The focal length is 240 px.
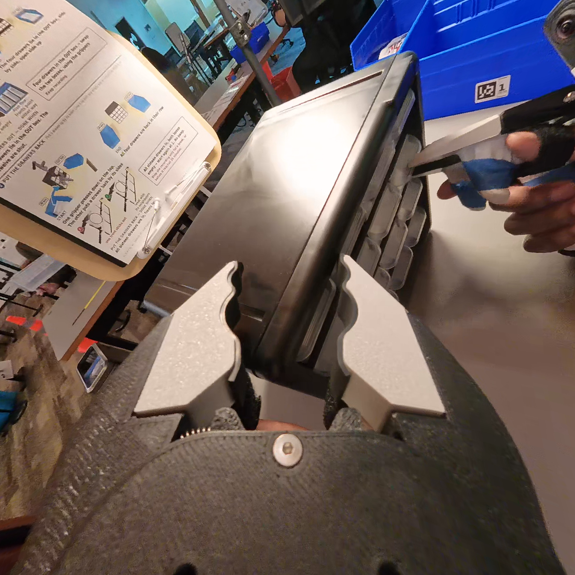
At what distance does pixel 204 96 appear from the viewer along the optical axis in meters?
2.135

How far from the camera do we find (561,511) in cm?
18.0

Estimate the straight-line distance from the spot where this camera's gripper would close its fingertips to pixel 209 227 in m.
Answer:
0.092

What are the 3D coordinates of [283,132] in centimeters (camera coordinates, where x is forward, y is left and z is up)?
(21.8, 0.3, 14.0)

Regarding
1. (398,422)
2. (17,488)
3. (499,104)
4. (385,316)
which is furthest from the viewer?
(17,488)

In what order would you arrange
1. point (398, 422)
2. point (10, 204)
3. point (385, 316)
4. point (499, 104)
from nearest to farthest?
point (398, 422), point (385, 316), point (10, 204), point (499, 104)

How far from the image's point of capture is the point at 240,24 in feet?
1.640

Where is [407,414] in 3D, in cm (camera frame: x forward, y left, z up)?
(6.1, -3.0, -3.2)

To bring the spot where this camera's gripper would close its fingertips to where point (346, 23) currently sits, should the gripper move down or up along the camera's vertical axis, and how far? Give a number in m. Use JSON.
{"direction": "up", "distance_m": 1.769}

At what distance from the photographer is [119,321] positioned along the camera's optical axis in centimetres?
255.6

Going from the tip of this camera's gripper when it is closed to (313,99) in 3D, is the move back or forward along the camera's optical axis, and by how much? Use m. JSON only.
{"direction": "forward", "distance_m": 0.068}

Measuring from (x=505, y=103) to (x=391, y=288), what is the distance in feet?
1.261

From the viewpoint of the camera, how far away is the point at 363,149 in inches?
6.19

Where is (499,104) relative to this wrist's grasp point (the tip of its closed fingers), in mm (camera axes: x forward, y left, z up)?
(227, -334, 271)

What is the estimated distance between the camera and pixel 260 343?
4.98 inches

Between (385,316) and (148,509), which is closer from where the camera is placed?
(148,509)

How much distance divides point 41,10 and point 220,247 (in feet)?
1.560

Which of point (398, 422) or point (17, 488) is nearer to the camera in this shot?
point (398, 422)

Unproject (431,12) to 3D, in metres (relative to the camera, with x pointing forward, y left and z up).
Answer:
(0.458, -0.273, 0.522)

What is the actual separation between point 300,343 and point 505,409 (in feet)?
0.744

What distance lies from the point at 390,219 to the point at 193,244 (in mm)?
173

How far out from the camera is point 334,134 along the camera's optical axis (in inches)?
7.08

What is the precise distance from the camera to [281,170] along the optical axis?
19.1 centimetres

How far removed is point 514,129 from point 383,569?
268 millimetres

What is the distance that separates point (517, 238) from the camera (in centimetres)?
28.1

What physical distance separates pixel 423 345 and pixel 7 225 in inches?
19.23

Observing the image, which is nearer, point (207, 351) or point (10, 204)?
point (207, 351)
